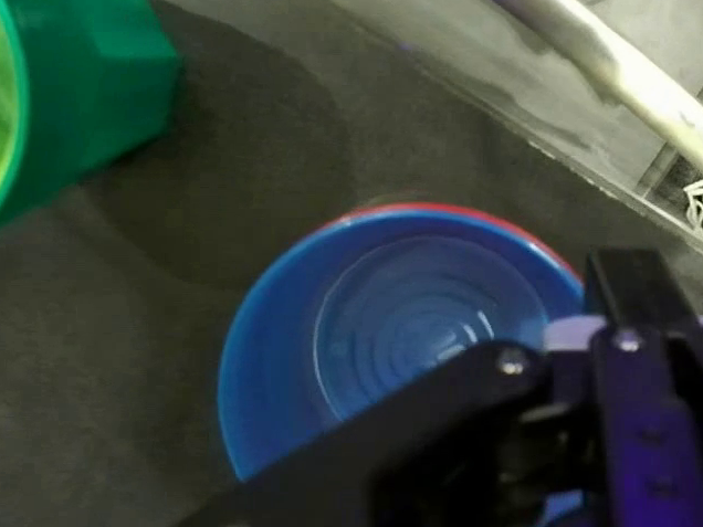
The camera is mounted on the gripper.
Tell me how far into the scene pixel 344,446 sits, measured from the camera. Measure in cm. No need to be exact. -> 10 cm
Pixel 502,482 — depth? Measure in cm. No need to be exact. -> 12 cm
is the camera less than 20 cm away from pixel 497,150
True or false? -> False
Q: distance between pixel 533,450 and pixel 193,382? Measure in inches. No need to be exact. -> 8 in
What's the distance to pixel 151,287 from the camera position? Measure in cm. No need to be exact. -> 31 cm
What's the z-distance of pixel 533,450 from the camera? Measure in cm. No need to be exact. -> 12 cm
